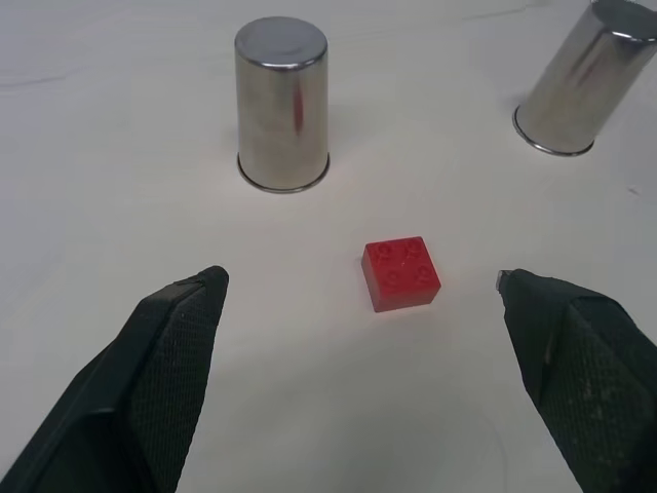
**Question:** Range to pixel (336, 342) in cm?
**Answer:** about 19.6 centimeters

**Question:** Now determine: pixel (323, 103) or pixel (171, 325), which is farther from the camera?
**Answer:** pixel (323, 103)

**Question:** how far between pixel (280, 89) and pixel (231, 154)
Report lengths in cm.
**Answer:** about 7.5 centimeters

